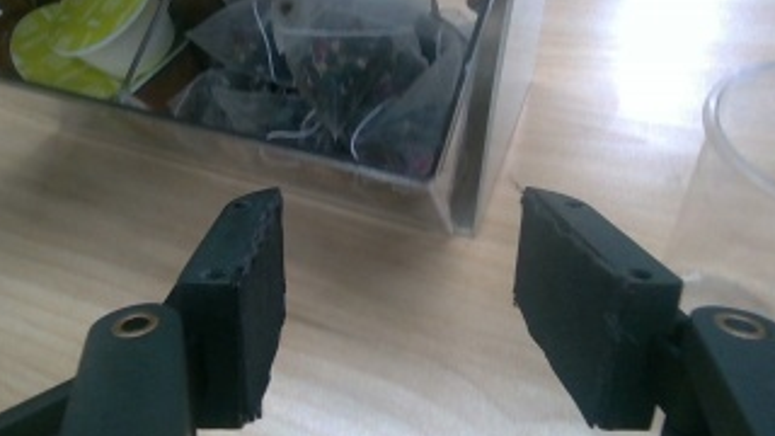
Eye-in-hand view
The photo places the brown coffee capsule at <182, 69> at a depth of 23.6 cm.
